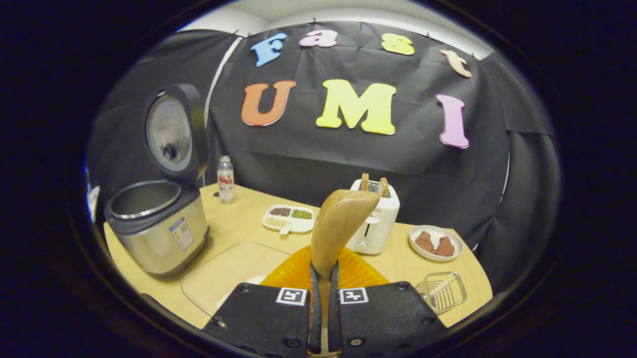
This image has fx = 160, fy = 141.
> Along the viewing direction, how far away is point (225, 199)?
~0.537 m.
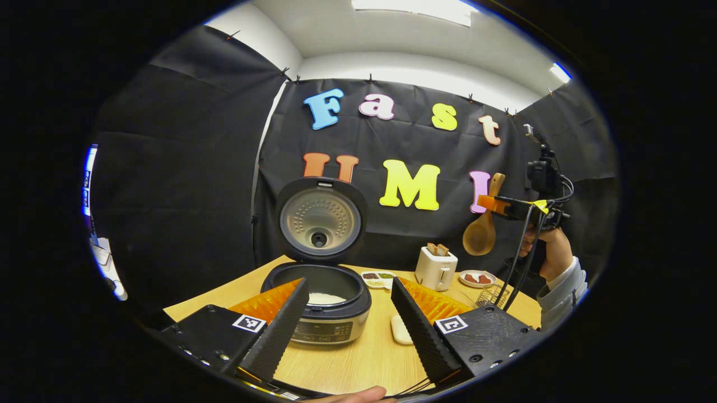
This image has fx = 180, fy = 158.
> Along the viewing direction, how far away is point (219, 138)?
~0.690 m.
